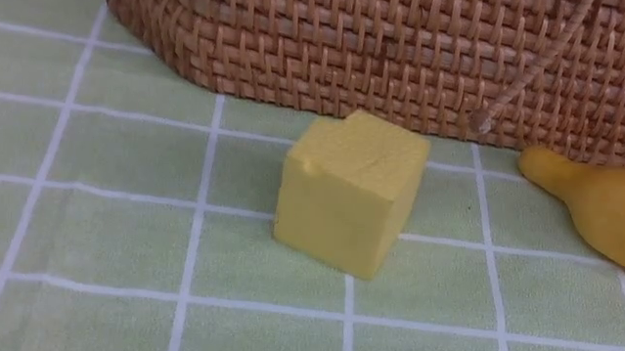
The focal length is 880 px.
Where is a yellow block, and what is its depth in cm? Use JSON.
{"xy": [351, 192], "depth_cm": 25.0}
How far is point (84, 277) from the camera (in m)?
0.244
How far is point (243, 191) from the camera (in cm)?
28.5
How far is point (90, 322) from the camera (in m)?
0.234
